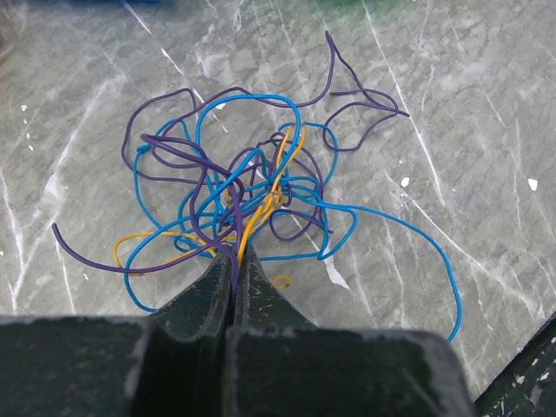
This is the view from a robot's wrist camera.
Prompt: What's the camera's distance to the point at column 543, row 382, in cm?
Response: I'd estimate 25.1cm.

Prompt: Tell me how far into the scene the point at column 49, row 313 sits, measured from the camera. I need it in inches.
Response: Its depth is about 8.0in.

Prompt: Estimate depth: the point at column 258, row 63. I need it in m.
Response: 0.278m or so.

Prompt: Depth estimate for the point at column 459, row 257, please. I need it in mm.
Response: I'd estimate 266mm.

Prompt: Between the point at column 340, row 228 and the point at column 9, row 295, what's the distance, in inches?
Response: Roughly 8.0in.

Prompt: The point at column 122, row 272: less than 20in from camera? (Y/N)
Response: Y

